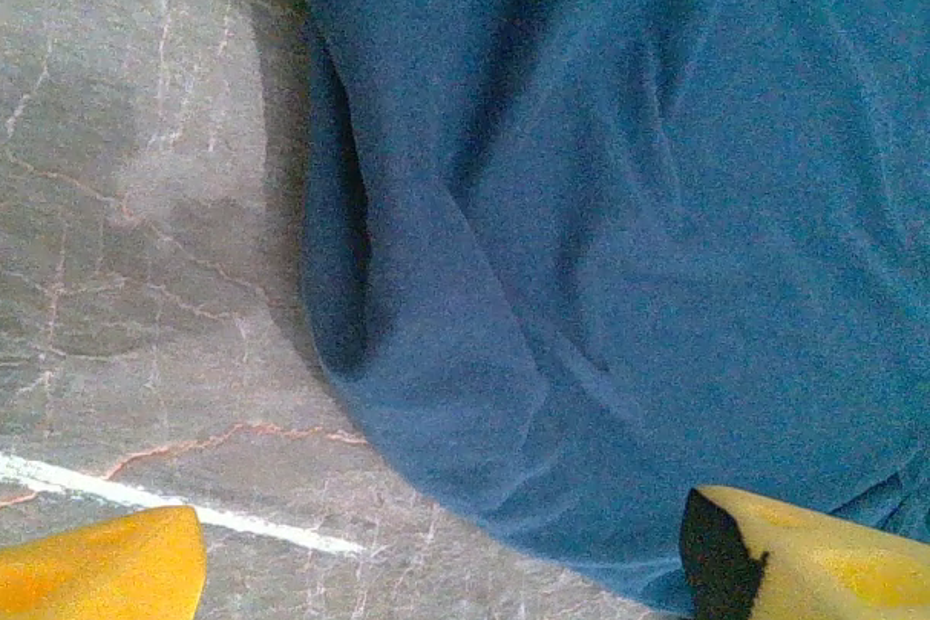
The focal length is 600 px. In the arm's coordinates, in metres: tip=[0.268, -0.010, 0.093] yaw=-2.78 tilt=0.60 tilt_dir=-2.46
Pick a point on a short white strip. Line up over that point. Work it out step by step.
Short white strip: pixel (8, 469)
Where the gripper would land: (270, 356)
Error right in the image ≈ -0.062 m
Error up in the image ≈ -0.014 m
Image right, in the arm's axes = (cos(yaw), sin(yaw)) = (cos(-2.78), sin(-2.78)) = (-0.935, -0.354)
Image up, in the arm's axes = (-sin(yaw), cos(yaw)) = (0.354, -0.935)
Move = error right × image right + error up × image up = -0.062 × (-0.935, -0.354) + (-0.014) × (0.354, -0.935) = (0.053, 0.035) m
Target = tip + move = (0.268, -0.010) + (0.053, 0.035) = (0.321, 0.025) m
Length of the move = √(0.053² + 0.035²) = 0.064 m
Lined up already (within 0.02 m)? 0.064 ≥ 0.02, so no
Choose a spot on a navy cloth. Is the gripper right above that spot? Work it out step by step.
Navy cloth: pixel (618, 228)
Where the gripper would land: (270, 356)
Error right in the image ≈ 0.125 m
Error up in the image ≈ 0.022 m
Image right, in the arm's axes = (cos(yaw), sin(yaw)) = (cos(-2.78), sin(-2.78)) = (-0.935, -0.354)
Image up, in the arm's axes = (-sin(yaw), cos(yaw)) = (0.354, -0.935)
Move = error right × image right + error up × image up = 0.125 × (-0.935, -0.354) + 0.022 × (0.354, -0.935) = (-0.109, -0.065) m
Target = tip + move = (0.268, -0.010) + (-0.109, -0.065) = (0.159, -0.075) m
Length of the move = √((-0.109)² + (-0.065)²) = 0.127 m
Lined up (within 0.02 m)? 0.127 ≥ 0.02, so no
